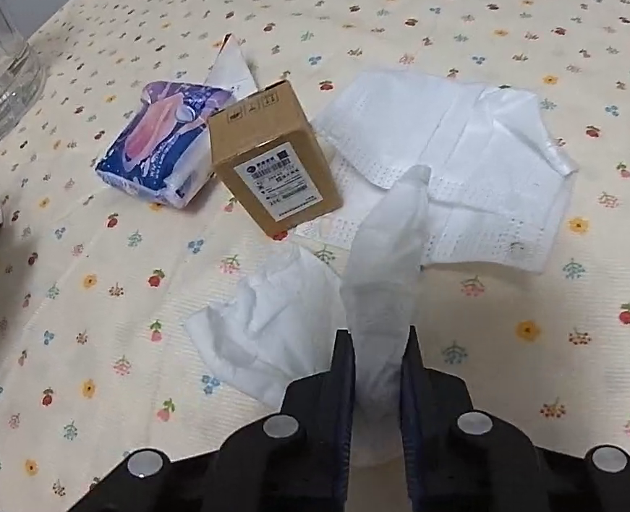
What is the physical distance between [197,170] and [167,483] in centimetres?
13.1

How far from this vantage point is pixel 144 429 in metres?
0.14

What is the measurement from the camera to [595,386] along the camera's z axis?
0.369 ft

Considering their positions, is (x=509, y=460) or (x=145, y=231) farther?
(x=145, y=231)

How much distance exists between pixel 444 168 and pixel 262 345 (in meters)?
0.09

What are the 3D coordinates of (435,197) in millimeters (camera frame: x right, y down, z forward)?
(41, -20, 147)

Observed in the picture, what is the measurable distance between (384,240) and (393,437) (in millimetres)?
55

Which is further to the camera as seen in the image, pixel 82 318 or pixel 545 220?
pixel 82 318

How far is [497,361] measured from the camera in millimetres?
126

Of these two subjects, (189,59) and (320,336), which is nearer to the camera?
(320,336)

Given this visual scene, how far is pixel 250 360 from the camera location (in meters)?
0.14

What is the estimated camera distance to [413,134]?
161mm

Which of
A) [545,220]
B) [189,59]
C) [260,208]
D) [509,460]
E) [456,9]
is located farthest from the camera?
[189,59]

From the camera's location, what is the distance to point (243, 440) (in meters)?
0.08

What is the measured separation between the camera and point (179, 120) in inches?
6.86

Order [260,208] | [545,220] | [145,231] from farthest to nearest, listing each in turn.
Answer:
[145,231], [260,208], [545,220]

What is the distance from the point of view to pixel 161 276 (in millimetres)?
173

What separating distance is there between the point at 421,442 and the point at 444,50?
0.20m

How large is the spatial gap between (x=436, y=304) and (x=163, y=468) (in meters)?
0.10

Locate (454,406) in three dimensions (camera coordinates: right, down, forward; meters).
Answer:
(0.028, 0.032, 0.086)

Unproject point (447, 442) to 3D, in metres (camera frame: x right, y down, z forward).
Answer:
(0.024, 0.035, 0.076)

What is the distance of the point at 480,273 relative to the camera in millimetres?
142

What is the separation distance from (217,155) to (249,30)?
0.17 meters
